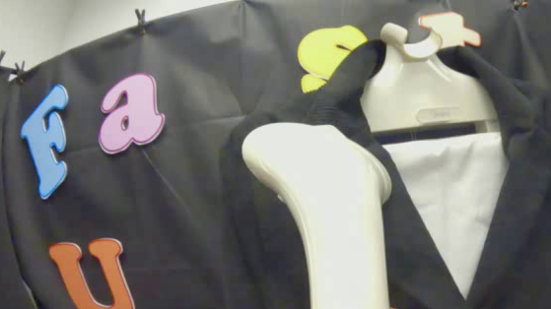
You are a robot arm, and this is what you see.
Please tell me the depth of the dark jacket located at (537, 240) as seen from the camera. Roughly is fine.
20 cm.

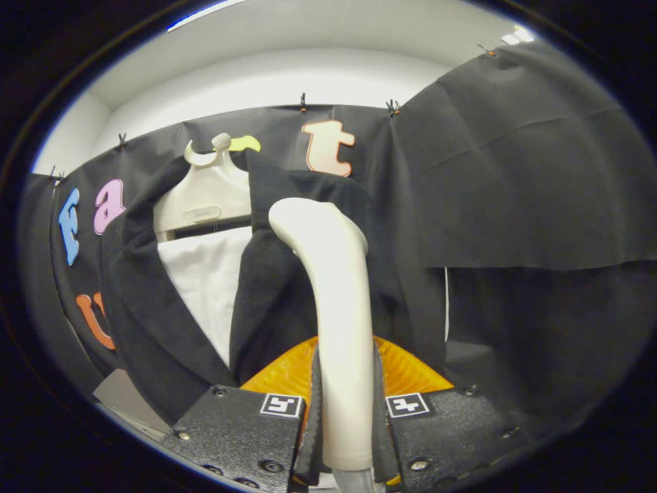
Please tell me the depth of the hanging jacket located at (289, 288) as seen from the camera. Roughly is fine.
19 cm.

